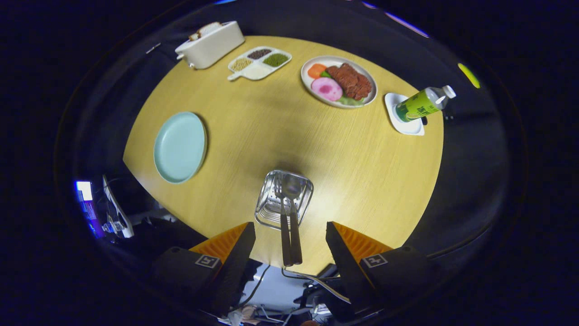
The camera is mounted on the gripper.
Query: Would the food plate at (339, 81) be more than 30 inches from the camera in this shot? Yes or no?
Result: No.
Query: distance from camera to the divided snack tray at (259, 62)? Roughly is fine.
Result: 13 inches.
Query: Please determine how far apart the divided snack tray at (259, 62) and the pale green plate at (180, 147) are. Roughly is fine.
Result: 14 inches.
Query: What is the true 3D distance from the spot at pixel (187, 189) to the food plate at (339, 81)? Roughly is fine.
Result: 19 inches.
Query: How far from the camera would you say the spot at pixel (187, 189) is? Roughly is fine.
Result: 12 inches.
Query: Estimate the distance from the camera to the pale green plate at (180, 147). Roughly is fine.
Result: 13 inches.
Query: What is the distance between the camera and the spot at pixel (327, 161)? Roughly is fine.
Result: 12 inches.
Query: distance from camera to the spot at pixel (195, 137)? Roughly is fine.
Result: 12 inches.
